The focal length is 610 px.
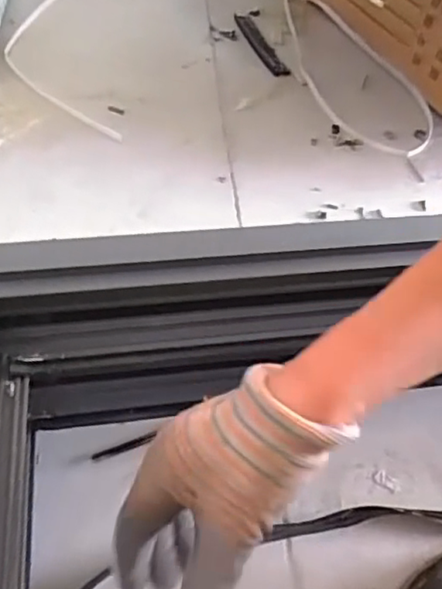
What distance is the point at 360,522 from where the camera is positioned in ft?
1.753

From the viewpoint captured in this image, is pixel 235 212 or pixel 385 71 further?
pixel 385 71

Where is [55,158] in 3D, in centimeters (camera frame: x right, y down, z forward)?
(-21.2, -17.5, 77.2)

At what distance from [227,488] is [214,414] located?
36 mm

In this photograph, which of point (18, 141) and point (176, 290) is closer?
point (176, 290)

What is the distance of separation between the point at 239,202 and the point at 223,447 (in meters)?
0.496

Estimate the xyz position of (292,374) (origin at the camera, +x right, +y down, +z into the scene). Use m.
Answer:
(0.037, 0.041, 0.320)

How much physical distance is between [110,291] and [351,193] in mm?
472

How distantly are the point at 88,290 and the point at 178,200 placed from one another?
1.285ft

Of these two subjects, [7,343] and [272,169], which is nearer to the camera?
[7,343]

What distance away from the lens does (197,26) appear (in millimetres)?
981

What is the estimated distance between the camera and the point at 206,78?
2.918 ft

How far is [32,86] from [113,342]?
575 mm

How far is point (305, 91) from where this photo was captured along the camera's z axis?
901 mm

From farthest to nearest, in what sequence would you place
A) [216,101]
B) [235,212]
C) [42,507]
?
[216,101], [235,212], [42,507]

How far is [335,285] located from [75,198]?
42.5 centimetres

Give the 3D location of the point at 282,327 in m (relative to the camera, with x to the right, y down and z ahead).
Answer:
(0.047, 0.024, 0.465)

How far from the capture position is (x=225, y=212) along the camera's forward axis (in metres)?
0.764

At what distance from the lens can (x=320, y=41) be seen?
97.9cm

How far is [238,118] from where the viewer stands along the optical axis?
0.850 metres

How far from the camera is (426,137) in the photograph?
2.845 feet

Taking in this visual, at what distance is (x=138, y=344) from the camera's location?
0.450 metres

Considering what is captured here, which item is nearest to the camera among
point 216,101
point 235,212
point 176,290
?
point 176,290
